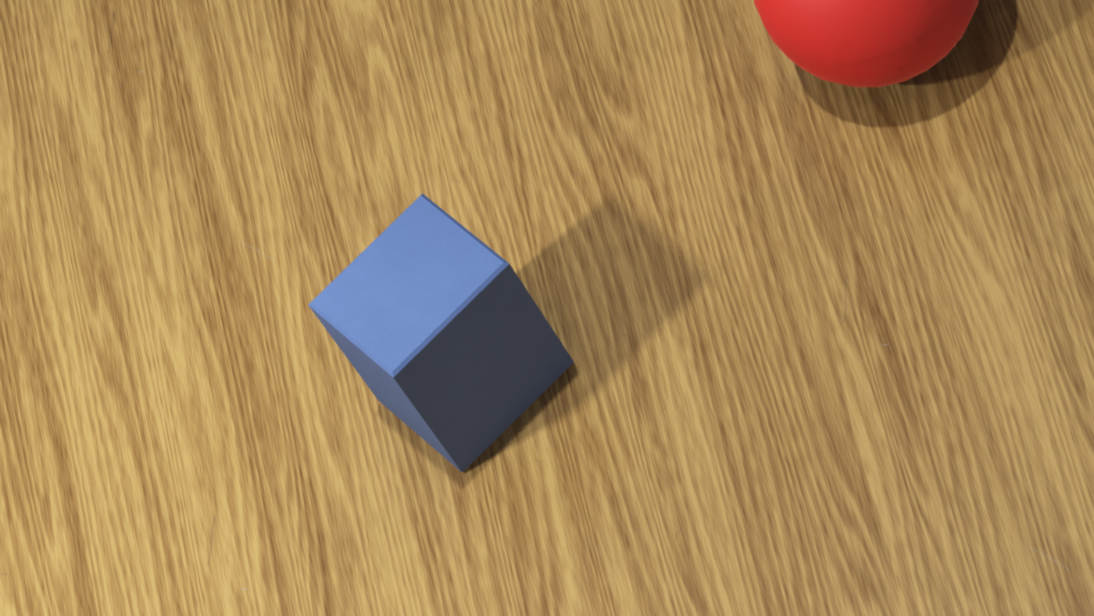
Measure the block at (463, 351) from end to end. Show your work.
Physical size ~ 8.5 cm
Opposite edges: (363, 251), (523, 412)
Size in the image = sqrt((523 - 363)**2 + (412 - 251)**2) = 227 px
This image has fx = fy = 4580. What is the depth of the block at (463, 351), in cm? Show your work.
Distance = focal length * physical size / size in the image = 4580 * 8.5 / 227 = 171.5 cm
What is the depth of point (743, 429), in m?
1.63
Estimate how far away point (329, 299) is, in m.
1.63
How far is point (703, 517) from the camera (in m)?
1.61
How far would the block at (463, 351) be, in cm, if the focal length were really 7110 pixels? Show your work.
Distance = focal length * physical size / size in the image = 7110 * 8.5 / 227 = 266.2 cm
